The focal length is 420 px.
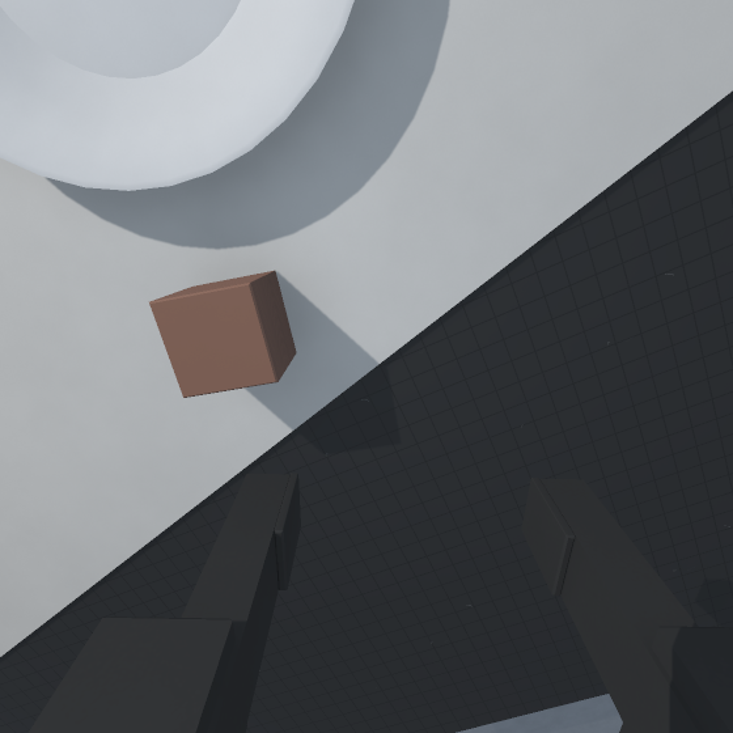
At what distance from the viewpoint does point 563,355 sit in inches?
9.25

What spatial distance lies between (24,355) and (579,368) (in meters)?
0.32

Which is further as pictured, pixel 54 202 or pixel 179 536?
pixel 179 536

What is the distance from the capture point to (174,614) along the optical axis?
1.021 ft

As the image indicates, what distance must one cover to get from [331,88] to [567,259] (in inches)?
5.63

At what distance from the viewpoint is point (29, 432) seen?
26.0 cm

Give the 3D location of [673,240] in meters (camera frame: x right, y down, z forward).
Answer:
(0.156, -0.064, 0.213)

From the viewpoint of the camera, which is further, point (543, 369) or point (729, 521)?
point (729, 521)

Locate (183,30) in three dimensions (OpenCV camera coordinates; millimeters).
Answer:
(-80, -148, 184)

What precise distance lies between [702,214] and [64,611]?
484mm

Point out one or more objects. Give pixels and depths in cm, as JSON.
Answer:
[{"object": "block", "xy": [225, 334], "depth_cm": 18.6}]

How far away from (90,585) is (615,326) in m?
0.39

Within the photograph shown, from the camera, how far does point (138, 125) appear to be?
190 millimetres

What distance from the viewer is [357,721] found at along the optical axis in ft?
1.13

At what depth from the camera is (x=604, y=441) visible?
9.92 inches

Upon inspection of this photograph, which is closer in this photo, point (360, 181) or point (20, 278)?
point (360, 181)

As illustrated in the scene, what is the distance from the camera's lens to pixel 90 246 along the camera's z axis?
0.22 m

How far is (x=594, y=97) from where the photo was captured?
0.627 feet
